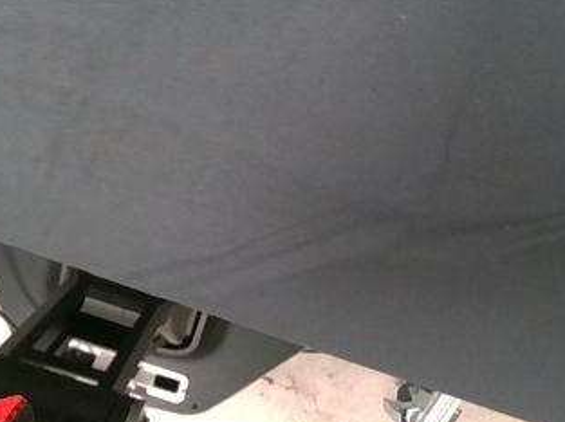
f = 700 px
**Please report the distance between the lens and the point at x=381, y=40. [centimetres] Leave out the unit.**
20.3

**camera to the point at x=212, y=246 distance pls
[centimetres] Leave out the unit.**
24.2

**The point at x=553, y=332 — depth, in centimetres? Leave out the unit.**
24.4

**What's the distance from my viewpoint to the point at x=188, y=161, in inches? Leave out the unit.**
9.0

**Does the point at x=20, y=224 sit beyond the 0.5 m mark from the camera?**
nope

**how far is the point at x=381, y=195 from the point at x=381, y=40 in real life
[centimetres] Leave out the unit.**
5.1

